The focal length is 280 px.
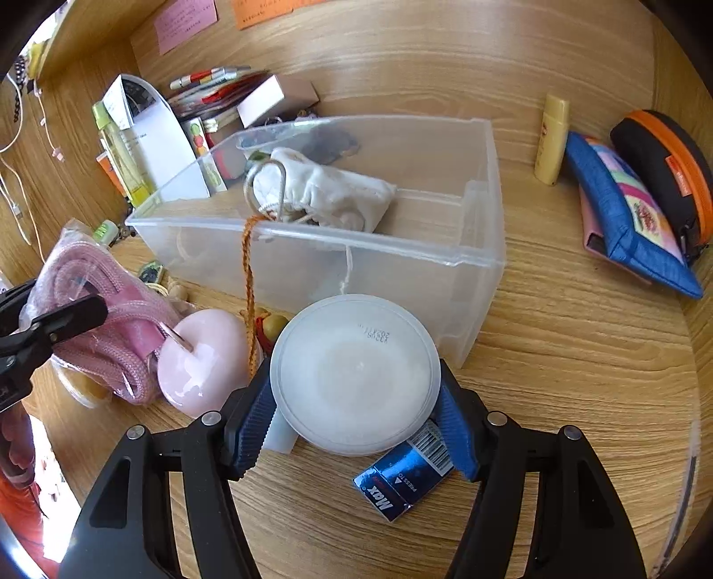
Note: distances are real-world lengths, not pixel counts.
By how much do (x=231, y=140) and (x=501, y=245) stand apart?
287 mm

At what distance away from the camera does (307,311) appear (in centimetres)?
11.2

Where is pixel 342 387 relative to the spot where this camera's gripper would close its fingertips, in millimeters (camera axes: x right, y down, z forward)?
(-4, -4, -36)

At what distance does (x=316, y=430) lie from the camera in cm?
8.5

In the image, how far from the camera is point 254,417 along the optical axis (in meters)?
0.080

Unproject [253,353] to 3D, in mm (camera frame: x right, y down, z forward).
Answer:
(-46, 27, 123)

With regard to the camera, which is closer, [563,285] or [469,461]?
[469,461]

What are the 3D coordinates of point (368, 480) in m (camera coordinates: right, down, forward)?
(0.007, 0.079, 0.099)

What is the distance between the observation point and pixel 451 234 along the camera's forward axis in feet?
0.642

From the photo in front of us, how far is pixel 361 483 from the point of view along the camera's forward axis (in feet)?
0.324

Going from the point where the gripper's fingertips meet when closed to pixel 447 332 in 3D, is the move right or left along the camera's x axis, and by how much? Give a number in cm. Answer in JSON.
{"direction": "right", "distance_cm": 4.1}

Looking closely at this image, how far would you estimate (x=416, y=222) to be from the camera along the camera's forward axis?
20.9 cm

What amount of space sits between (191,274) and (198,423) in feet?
0.529

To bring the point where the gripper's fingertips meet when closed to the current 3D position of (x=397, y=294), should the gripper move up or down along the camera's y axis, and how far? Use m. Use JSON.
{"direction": "up", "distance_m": 0.037}

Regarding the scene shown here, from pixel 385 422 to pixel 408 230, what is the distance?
154 mm

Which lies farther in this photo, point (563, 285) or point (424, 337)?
point (563, 285)

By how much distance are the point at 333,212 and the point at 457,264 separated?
0.306 feet

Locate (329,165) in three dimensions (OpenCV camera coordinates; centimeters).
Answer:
(-2.2, -12.5, 24.3)

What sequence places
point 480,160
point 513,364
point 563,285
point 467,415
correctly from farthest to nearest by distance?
point 480,160 > point 563,285 > point 513,364 > point 467,415

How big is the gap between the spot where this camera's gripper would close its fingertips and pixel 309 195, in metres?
0.098

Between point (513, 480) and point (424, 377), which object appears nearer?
point (513, 480)

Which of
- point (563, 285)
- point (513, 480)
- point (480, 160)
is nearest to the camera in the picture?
point (513, 480)

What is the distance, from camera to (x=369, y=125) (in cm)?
19.7

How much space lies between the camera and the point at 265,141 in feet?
0.809

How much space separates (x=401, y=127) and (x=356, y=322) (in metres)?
0.172

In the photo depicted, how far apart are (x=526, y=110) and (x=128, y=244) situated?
1.772 feet

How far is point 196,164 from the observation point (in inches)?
8.40
